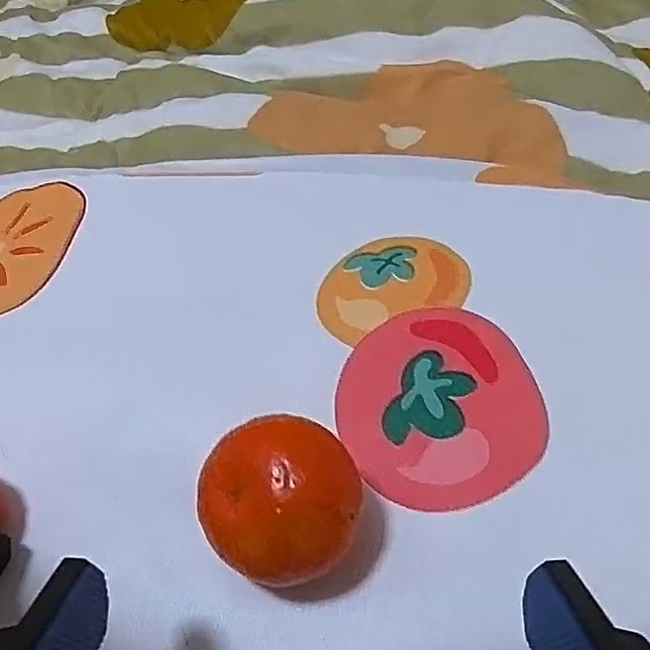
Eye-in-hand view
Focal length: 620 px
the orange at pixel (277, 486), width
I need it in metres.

Roughly 0.035m

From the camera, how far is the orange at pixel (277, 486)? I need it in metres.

Roughly 0.128m

